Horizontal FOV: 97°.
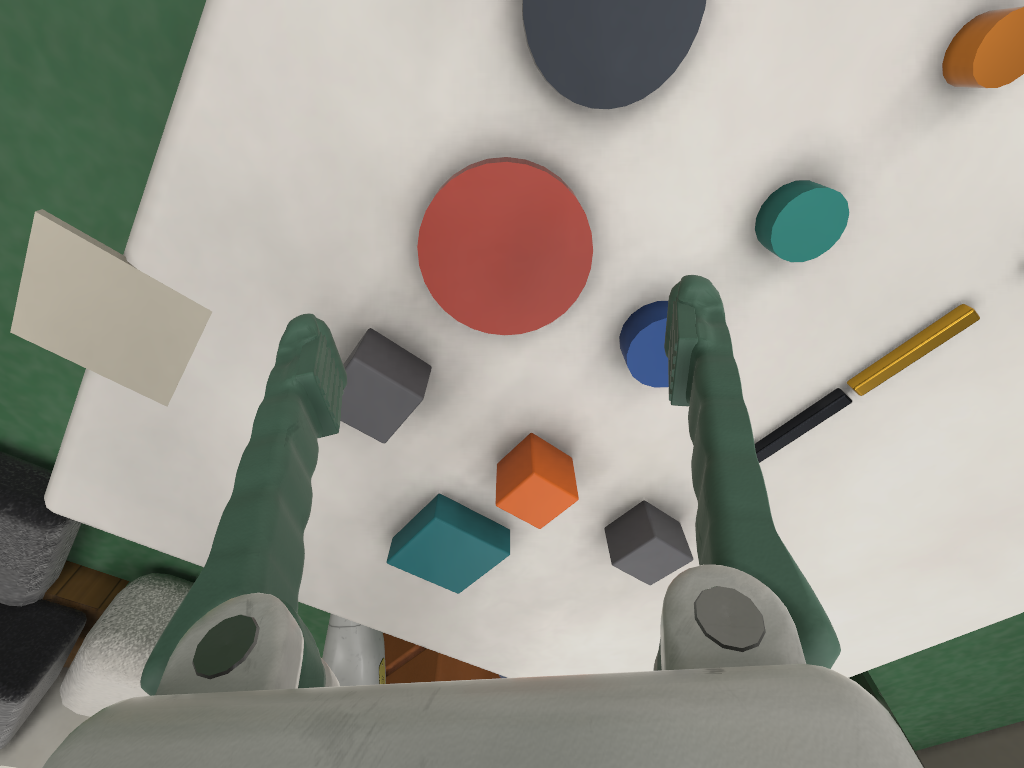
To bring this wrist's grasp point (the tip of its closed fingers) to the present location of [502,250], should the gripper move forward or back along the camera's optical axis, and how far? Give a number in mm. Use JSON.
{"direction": "forward", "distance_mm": 81}

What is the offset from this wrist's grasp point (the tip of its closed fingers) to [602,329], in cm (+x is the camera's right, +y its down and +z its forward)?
(6.5, -1.6, 12.8)

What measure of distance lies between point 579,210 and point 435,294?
9.5cm

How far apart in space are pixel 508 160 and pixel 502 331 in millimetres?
97

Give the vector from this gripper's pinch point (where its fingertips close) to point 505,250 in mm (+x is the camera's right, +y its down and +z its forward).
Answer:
(1, -56, 81)

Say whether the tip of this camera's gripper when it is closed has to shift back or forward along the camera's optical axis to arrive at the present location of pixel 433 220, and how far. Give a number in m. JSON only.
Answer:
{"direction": "forward", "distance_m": 0.072}

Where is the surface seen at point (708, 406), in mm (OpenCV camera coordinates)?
(48, 5, 110)

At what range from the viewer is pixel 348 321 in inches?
11.80

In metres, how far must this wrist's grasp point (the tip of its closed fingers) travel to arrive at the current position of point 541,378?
0.15

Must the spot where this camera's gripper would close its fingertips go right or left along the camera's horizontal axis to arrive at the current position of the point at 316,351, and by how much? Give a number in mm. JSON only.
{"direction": "left", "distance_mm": 60}

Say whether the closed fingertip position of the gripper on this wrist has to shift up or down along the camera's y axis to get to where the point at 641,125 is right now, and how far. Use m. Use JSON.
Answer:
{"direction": "up", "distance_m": 0.114}

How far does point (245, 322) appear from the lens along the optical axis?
0.30 meters

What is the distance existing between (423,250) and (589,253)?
0.09 metres

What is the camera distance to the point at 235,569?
8.5 cm

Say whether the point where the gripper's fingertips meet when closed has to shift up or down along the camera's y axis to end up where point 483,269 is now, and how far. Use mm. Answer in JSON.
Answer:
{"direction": "up", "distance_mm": 46}

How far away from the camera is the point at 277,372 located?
0.14 m

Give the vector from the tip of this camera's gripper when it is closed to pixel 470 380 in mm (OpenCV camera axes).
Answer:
(-25, 18, 151)

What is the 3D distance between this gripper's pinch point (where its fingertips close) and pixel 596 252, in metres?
0.13

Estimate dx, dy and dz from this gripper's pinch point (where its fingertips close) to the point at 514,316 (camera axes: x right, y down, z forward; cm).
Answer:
(0.6, -2.2, 10.5)

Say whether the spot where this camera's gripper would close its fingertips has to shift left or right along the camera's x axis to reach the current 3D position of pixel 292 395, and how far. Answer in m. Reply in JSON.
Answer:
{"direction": "left", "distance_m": 0.061}
